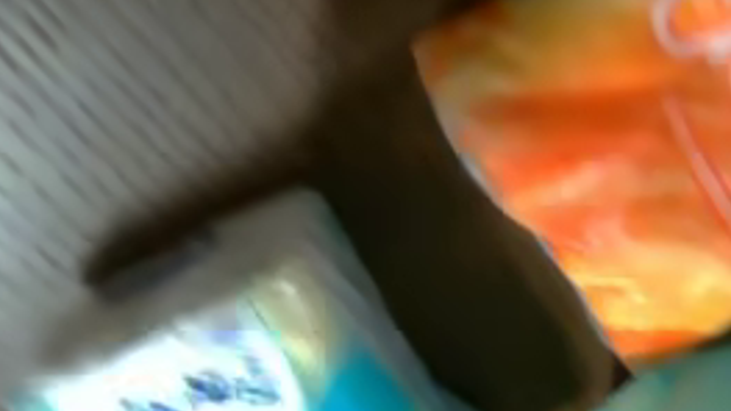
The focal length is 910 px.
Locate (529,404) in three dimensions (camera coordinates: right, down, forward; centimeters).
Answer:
(3.1, 3.7, 16.7)

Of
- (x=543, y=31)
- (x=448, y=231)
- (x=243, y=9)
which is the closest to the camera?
(x=543, y=31)

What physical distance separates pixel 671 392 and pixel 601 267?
2.4 centimetres

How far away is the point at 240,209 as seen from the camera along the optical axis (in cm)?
14.3

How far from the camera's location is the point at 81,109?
13.3cm

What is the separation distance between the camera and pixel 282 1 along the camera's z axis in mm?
126

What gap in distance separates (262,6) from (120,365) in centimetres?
5.2

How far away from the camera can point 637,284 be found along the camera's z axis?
0.114 m

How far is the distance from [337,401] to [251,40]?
5.1 centimetres

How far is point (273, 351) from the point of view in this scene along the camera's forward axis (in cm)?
11.6

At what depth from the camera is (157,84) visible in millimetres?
131

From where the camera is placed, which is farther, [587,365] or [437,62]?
[587,365]

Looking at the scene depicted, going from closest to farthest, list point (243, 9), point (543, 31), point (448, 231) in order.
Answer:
point (543, 31) → point (243, 9) → point (448, 231)

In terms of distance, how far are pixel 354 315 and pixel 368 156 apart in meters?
0.029

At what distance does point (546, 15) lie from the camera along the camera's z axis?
10.4 centimetres

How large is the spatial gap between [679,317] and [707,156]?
0.075ft

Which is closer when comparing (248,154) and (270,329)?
(270,329)

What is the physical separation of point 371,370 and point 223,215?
39 millimetres

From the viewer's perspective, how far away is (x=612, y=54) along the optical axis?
103 mm

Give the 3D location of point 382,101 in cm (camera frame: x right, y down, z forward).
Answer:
(0.2, -1.5, 13.4)

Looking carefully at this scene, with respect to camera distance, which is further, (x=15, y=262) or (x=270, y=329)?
(x=15, y=262)

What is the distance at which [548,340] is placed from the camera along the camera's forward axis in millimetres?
159

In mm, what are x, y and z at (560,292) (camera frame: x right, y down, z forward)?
(33, 15, 154)
